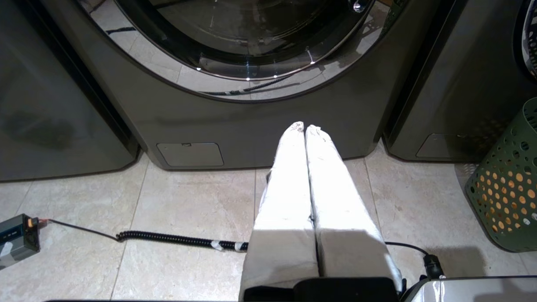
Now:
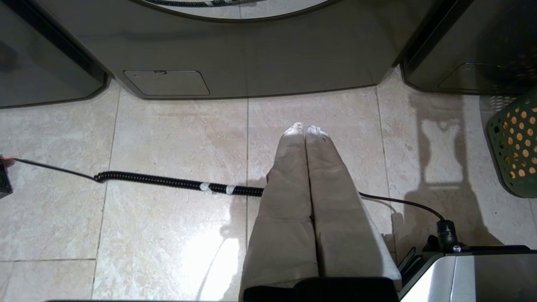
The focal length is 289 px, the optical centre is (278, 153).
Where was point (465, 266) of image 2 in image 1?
[450, 290]
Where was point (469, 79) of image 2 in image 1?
[440, 148]
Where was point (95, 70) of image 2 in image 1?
[131, 147]
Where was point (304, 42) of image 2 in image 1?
[300, 119]
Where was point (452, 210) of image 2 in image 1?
[447, 265]
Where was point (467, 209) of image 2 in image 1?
[461, 264]
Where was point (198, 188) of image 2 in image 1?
[209, 245]
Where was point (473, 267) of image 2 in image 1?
[458, 291]
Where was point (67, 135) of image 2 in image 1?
[98, 200]
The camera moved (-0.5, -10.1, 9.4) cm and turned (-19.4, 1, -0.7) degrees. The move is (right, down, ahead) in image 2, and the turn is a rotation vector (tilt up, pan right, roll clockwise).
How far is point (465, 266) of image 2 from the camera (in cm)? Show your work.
Same point in image 1: (450, 290)
Lens distortion: small
Corrected for the turn = (450, 290) rotated by (19.4, -1, 0.7) degrees = (427, 184)
Shift in y = 184 - 266 = -82 px
Pixels from centre = 184 - 153 = 31 px
Depth = (focal length * move down - pixels from centre * move ahead) / shift = (289 * (-10.1) - 31 * 9.4) / (-82) = (-2918.9 - 291.4) / (-82) = -3210.3 / (-82) = 39.2 cm
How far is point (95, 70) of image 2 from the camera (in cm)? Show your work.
Same point in image 1: (131, 147)
Lens distortion: small
Corrected for the turn = (131, 147) rotated by (19.4, -1, 0.7) degrees = (115, 42)
Shift in y = 42 - 70 = -28 px
Pixels from centre = 42 - 153 = -111 px
Depth = (focal length * move down - pixels from centre * move ahead) / shift = (289 * (-10.1) - (-111) * 9.4) / (-28) = (-2918.9 - (-1043.4)) / (-28) = -1875.5 / (-28) = 67.0 cm
